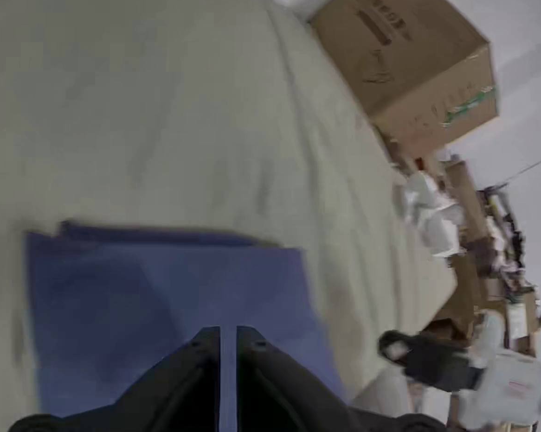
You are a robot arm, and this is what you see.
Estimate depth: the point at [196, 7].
~37.7 centimetres

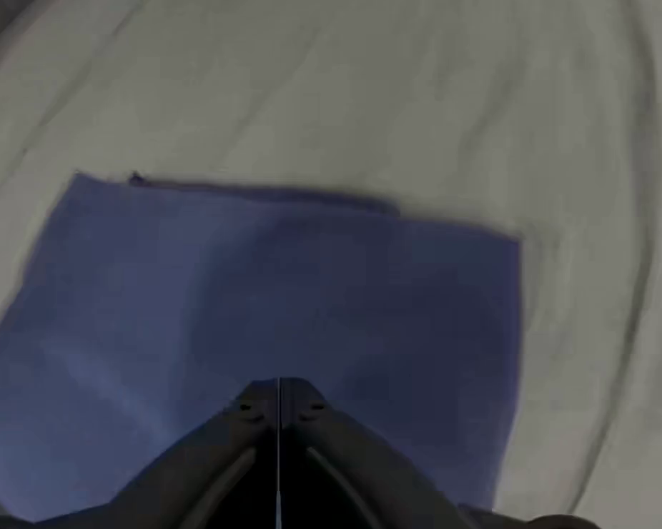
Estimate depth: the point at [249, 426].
~8.5 centimetres

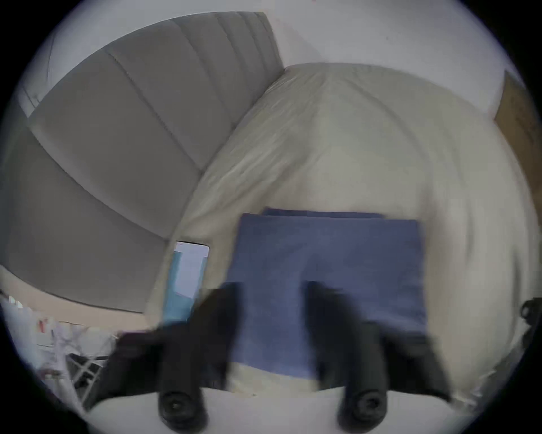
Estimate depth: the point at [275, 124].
~33.6 centimetres

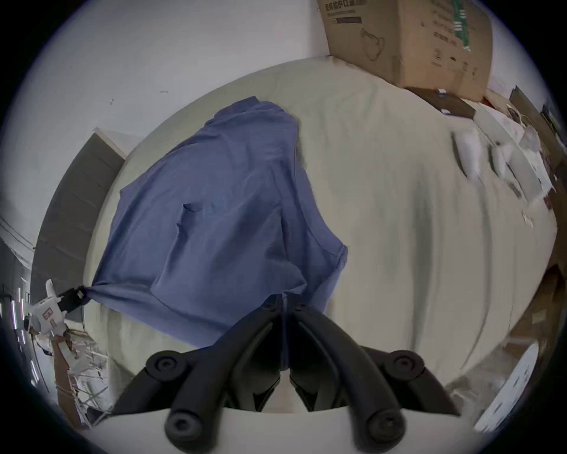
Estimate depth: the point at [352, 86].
~31.0 centimetres

